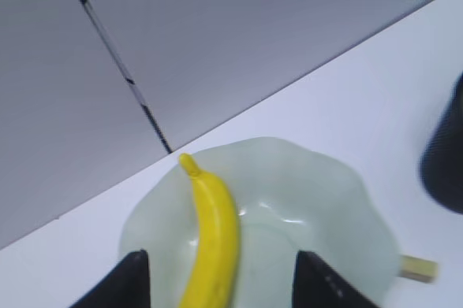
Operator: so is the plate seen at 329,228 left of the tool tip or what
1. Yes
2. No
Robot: 2
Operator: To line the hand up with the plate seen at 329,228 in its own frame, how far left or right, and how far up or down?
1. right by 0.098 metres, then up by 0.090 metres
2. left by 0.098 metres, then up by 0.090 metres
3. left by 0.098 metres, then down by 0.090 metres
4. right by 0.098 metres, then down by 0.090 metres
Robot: 4
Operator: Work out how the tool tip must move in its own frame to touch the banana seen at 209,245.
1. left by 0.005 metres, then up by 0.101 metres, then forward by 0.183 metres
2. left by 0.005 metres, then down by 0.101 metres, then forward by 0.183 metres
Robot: 2
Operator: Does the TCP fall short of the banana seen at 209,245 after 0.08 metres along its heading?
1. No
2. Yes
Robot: 2
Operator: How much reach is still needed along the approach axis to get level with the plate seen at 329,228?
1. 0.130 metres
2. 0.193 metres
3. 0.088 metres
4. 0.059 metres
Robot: 2
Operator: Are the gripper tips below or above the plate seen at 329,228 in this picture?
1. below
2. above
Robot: 1
